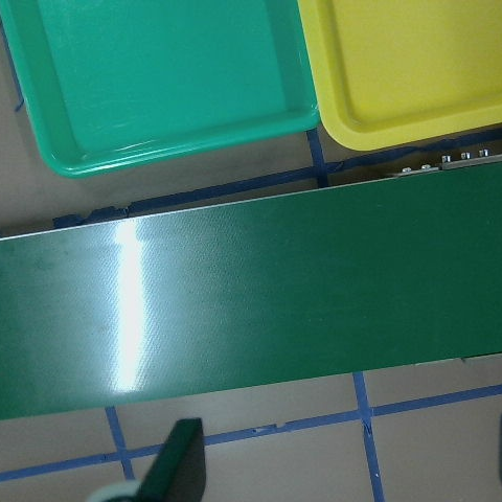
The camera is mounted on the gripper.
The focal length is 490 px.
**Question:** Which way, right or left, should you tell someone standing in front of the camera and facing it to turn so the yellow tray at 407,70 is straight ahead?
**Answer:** left

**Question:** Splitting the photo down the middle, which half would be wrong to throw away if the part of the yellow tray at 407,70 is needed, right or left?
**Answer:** right

